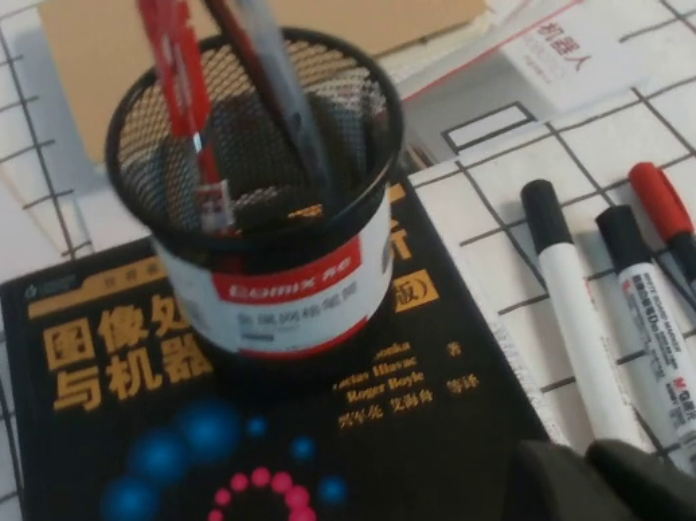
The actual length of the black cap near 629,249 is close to 0.027 metres.
